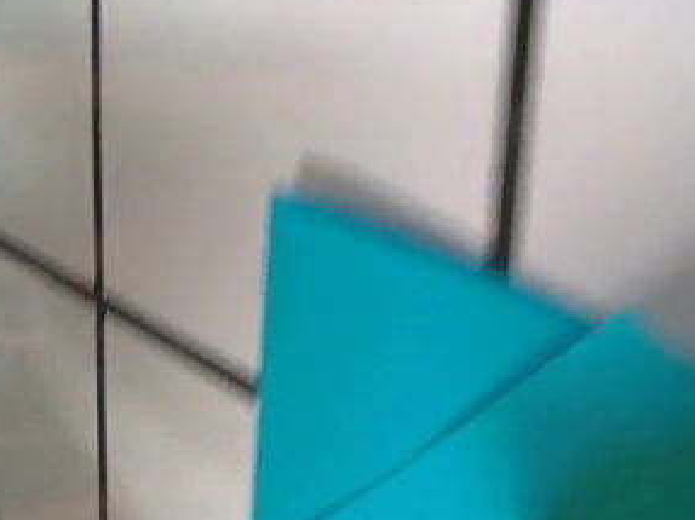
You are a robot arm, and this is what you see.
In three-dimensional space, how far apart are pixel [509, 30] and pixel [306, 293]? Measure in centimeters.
About 4.3 centimeters.
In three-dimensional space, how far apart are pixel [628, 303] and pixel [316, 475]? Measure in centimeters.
About 5.4 centimeters.
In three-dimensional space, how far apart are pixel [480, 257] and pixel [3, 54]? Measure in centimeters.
About 14.3 centimeters.
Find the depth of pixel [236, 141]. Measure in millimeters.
The camera is 136 millimeters from pixel [236, 141].
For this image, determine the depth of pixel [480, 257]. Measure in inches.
I'd say 3.9 inches.
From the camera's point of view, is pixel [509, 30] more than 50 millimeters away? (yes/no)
Yes.
